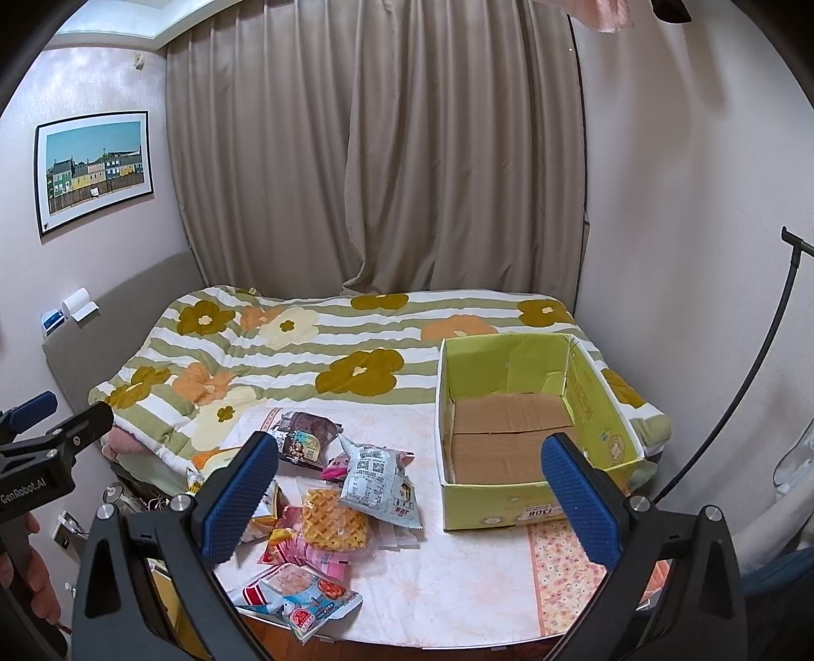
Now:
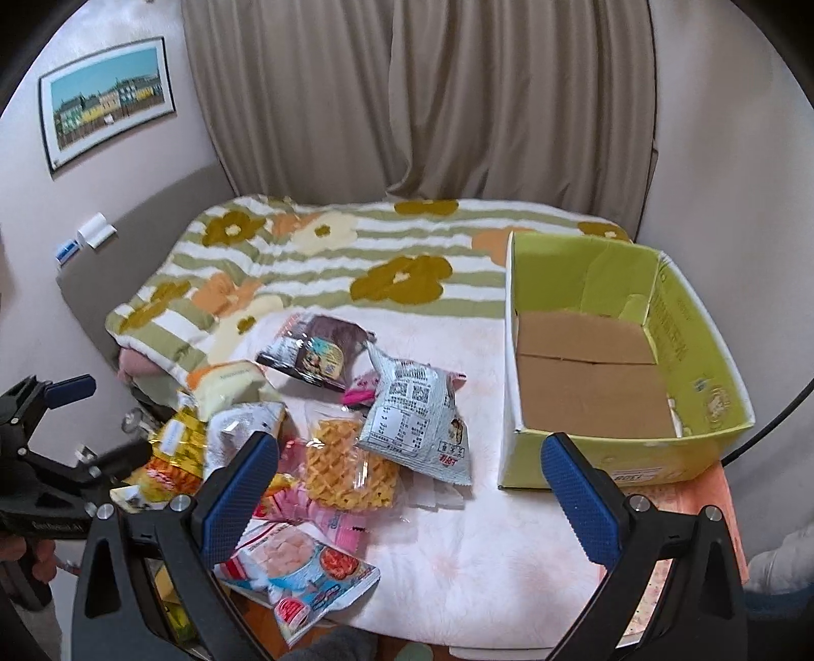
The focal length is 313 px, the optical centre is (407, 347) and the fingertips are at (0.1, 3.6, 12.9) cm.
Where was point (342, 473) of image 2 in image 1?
[328, 524]
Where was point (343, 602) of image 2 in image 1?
[338, 615]
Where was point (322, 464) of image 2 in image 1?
[314, 518]
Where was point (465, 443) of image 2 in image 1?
[413, 500]
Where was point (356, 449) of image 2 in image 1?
[337, 507]
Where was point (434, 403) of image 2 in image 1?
[388, 473]
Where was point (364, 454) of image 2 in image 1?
[342, 511]
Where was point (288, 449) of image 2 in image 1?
[285, 512]
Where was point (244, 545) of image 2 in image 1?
[262, 577]
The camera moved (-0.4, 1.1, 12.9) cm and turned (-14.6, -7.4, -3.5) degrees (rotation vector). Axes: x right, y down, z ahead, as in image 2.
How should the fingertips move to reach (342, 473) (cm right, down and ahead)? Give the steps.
Match in image 1: (328, 524)
Lens distortion: too large to triangulate
Depth by eye ≈ 24.2 cm
Right of the camera ≈ -5.4 cm
Down from the camera ≈ 10.5 cm
From the fingertips = (right, down, depth) - fingertips = (-5.4, 10.5, 24.2) - (0.1, 3.6, 12.9) = (-5.5, 6.9, 11.3) cm
If I closed now, would that point be between the fingertips? no
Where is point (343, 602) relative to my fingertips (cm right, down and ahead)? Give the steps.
Match in image 1: (338, 615)
Lens distortion: too large to triangulate
Depth by eye ≈ 19.0 cm
Right of the camera ≈ -5.3 cm
Down from the camera ≈ 21.0 cm
From the fingertips = (right, down, depth) - fingertips = (-5.3, 21.0, 19.0) - (0.1, 3.6, 12.9) = (-5.4, 17.4, 6.1) cm
If I closed now, would that point be between the fingertips? no
